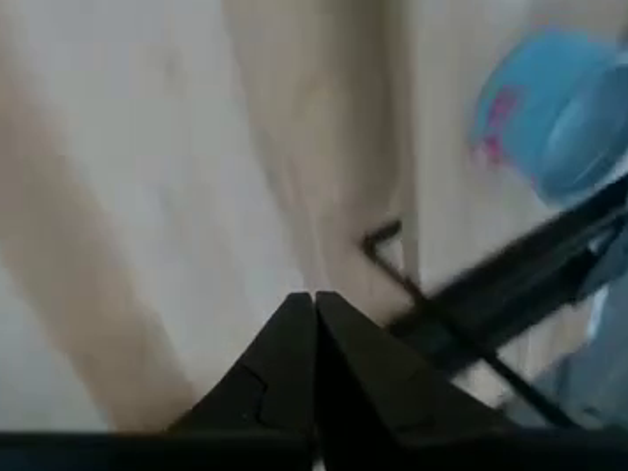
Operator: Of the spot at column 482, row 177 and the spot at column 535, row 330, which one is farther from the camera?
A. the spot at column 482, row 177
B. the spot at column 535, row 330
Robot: B
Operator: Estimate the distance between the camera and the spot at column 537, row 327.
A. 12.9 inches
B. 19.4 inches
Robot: B
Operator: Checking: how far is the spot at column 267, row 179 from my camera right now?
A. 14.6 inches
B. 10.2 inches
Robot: B
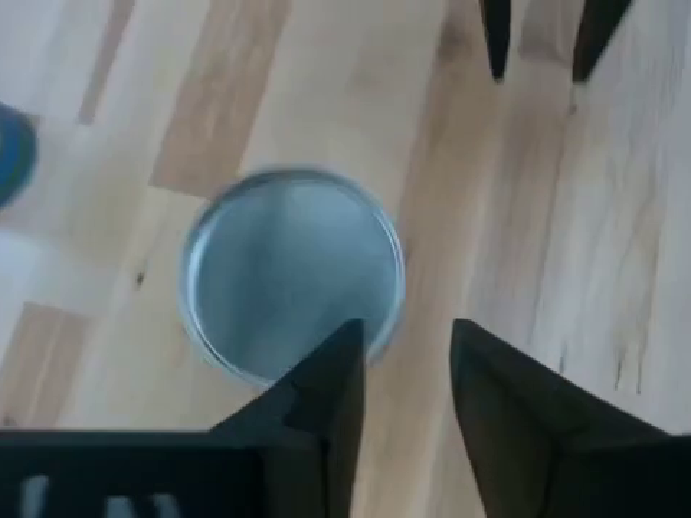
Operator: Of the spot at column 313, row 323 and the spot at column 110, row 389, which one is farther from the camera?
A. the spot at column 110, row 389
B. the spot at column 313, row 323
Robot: A
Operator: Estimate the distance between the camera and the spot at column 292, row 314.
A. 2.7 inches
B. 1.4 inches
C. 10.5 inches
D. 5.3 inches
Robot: D
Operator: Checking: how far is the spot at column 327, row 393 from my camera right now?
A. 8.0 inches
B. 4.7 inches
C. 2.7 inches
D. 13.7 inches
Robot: C
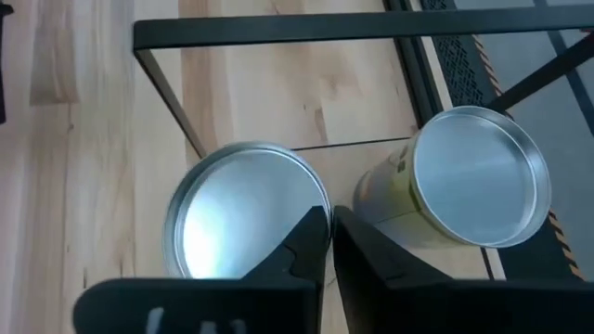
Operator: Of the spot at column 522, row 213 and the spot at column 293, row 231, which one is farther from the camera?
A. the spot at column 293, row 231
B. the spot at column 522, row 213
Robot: B
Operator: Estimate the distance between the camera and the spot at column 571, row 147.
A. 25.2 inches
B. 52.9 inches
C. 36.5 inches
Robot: B
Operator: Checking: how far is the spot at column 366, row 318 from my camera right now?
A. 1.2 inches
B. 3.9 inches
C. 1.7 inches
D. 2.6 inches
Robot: D
